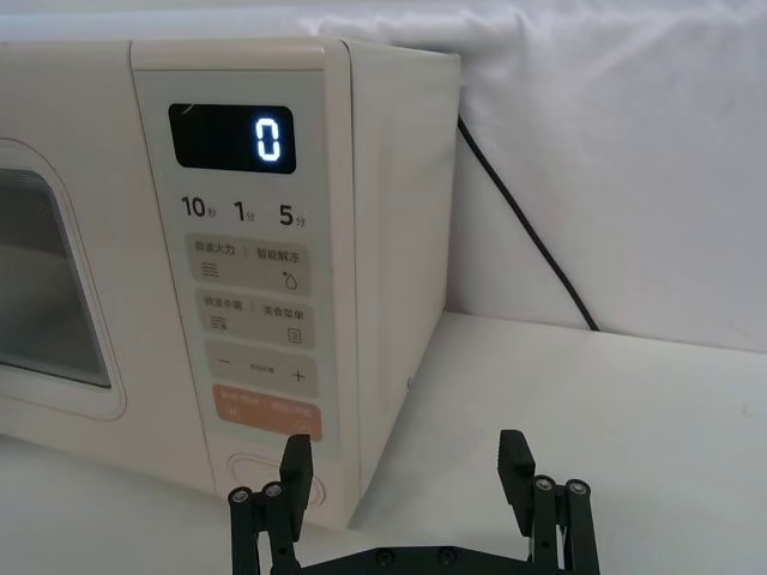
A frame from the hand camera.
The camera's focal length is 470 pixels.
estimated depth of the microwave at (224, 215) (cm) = 19.2
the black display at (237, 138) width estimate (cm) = 2.3
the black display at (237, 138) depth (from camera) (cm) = 17.6
